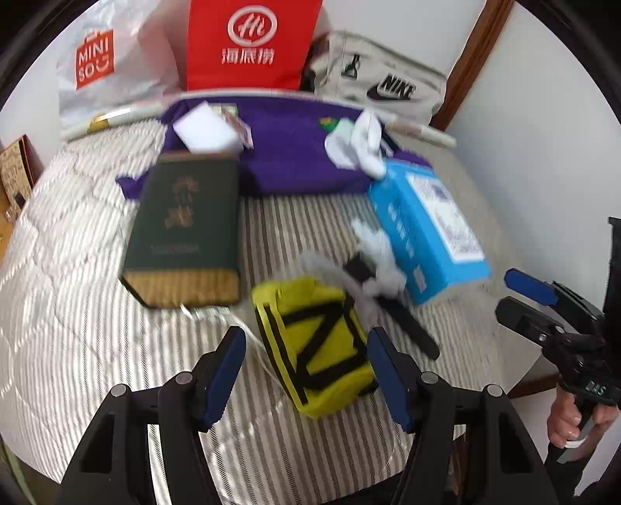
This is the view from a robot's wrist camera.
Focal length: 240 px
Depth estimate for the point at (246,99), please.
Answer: Around 30.1 cm.
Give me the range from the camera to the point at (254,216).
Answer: Around 22.9 cm.
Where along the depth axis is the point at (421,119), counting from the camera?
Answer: Around 43.1 cm.
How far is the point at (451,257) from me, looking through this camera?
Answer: Around 18.6 cm.
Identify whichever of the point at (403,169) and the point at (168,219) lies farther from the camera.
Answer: The point at (403,169).
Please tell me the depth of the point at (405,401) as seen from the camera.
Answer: Around 6.5 cm.
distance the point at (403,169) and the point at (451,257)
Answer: Around 11.6 cm.
